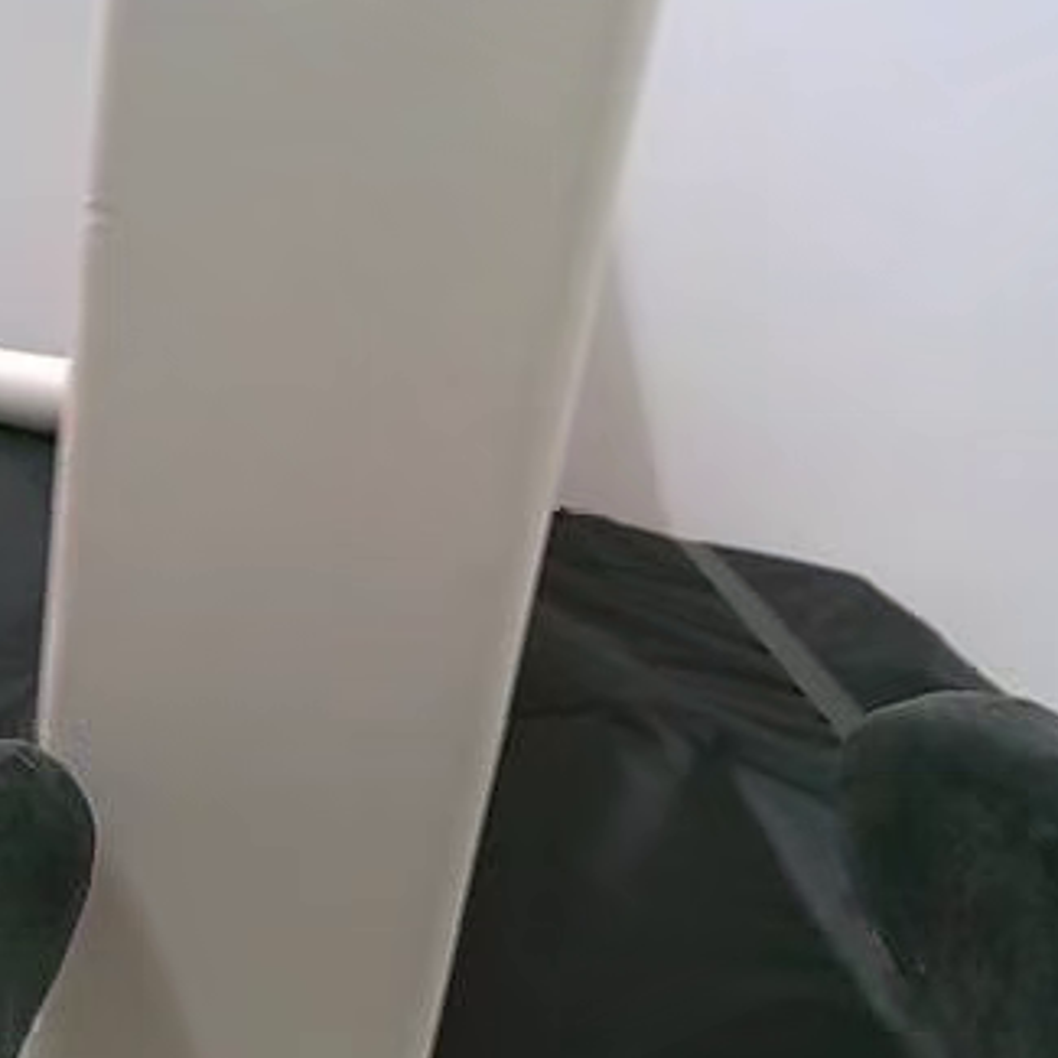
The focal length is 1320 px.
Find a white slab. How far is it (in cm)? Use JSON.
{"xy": [369, 89], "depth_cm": 8.9}
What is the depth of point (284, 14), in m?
0.087
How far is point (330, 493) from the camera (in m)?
0.099
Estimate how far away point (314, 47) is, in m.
0.088
